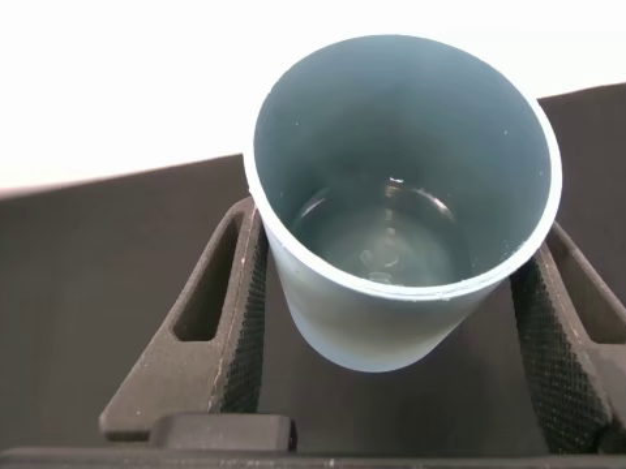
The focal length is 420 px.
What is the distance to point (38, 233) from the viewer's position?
35.4 centimetres

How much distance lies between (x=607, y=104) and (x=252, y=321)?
17.11 inches

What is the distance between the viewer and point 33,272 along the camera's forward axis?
13.18 inches

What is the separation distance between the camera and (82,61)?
294 mm

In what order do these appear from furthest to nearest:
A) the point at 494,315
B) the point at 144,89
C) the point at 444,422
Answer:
the point at 144,89 > the point at 494,315 > the point at 444,422

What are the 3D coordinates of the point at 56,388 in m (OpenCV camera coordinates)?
(-0.167, 0.101, 0.287)

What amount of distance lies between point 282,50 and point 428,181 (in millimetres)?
226

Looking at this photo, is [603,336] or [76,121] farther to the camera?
[76,121]

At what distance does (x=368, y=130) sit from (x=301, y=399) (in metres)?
0.201

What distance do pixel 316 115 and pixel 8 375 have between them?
0.303m

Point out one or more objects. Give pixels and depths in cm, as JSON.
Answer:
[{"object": "teal-green cup", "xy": [367, 313], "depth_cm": 7.7}]

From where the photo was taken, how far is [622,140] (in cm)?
35.2

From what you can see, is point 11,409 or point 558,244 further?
point 11,409

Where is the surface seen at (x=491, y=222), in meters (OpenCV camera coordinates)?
(0.047, -0.003, 0.108)

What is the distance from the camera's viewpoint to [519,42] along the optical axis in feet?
1.107

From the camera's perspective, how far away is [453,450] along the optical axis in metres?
0.244

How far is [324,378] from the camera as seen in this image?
0.273 m

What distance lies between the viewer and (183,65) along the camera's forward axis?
12.12 inches
